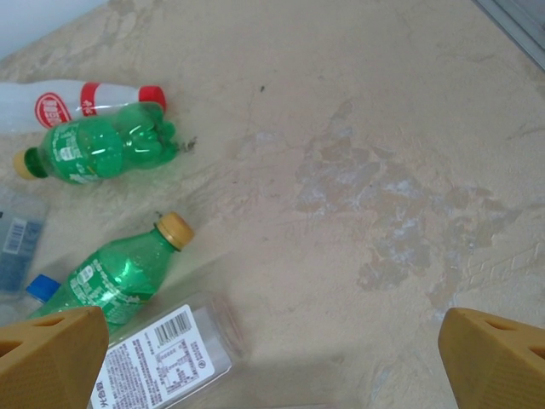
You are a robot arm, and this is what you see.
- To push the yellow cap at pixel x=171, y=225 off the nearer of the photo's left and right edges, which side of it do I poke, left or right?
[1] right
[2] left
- [1] right
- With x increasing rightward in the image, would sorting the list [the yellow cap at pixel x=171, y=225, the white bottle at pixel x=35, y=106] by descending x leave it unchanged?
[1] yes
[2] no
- [1] yes
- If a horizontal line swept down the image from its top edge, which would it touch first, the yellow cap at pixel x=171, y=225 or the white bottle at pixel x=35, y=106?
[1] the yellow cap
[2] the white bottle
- [2] the white bottle
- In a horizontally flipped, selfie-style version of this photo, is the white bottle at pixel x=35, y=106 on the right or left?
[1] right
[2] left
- [1] right
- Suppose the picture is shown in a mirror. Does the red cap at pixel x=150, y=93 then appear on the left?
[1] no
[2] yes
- [1] no
